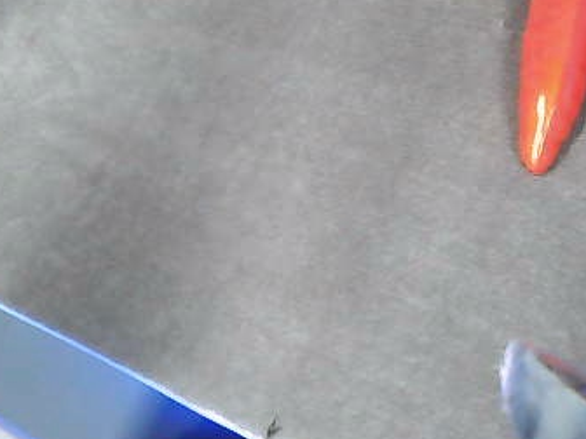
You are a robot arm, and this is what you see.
[INFO] distance to point (204, 155) minus distance to point (560, 291): 75 mm
[INFO] true distance point (422, 392) to point (443, 201): 84 mm
[INFO] more remote of point (422, 392) and point (252, 100): point (252, 100)
[INFO] camera depth of point (323, 194): 370 mm
[INFO] depth at point (39, 284): 402 mm
[INFO] distance camera to point (443, 201): 351 mm
